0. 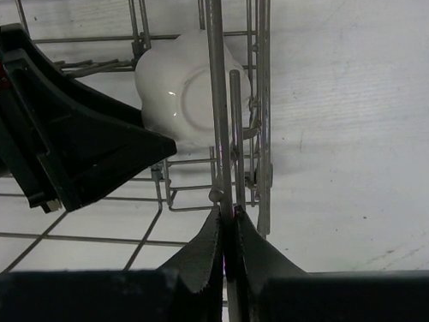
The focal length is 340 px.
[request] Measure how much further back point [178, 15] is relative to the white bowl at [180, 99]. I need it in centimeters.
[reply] 7.9 cm
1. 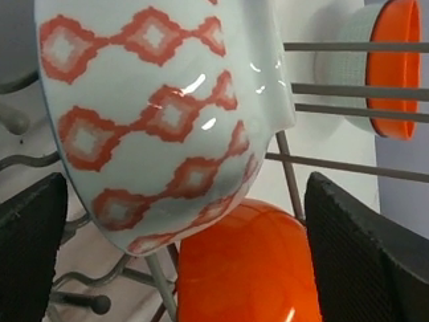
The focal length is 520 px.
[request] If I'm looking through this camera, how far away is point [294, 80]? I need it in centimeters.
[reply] 41.0 cm
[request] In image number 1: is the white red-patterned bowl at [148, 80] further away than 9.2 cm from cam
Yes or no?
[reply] yes
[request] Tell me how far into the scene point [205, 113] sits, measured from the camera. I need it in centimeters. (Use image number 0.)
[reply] 25.6 cm
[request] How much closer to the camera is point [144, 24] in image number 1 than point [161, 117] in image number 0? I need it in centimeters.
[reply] 12.9 cm
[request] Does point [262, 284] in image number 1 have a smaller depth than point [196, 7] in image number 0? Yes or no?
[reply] yes
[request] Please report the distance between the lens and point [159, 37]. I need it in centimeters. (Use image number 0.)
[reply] 33.7 cm
